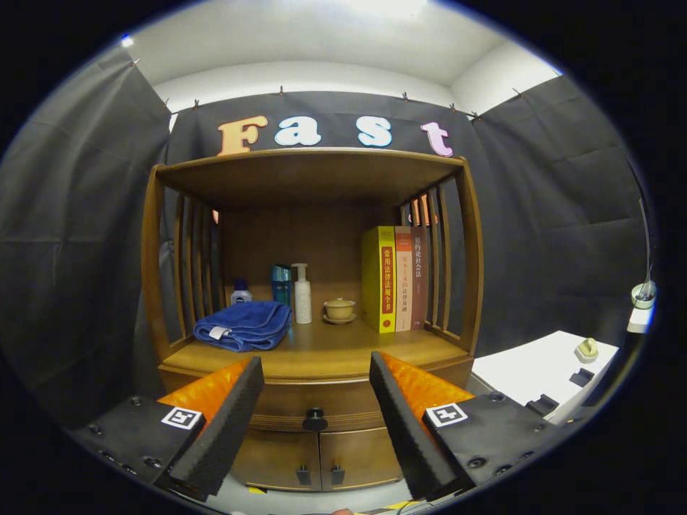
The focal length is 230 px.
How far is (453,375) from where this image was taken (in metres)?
0.332

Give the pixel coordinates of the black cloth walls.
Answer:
[69,237]

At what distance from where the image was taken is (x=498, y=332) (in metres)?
1.011

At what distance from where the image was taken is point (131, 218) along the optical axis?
2.311 feet

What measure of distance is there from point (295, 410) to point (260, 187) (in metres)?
0.533

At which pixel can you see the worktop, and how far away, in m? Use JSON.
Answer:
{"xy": [319, 351], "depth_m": 0.413}

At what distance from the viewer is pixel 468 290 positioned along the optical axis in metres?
0.383

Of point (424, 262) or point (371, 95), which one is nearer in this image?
point (424, 262)

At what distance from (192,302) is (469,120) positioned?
178.7 cm

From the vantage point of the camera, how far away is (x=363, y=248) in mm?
676

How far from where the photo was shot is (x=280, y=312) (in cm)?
49.9

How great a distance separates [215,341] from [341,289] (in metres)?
0.394

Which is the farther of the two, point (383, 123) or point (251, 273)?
point (383, 123)

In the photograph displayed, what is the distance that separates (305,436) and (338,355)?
18.7cm

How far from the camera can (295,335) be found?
0.507 meters

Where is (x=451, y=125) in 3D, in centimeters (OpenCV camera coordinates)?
(69.2, -93.3, 111.6)

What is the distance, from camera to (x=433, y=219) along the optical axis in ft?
1.772

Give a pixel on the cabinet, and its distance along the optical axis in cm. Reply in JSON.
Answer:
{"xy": [312, 285], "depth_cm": 67.5}

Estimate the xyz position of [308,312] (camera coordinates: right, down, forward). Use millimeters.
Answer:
(-94, 175, 625)

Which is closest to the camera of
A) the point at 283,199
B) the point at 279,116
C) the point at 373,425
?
the point at 373,425
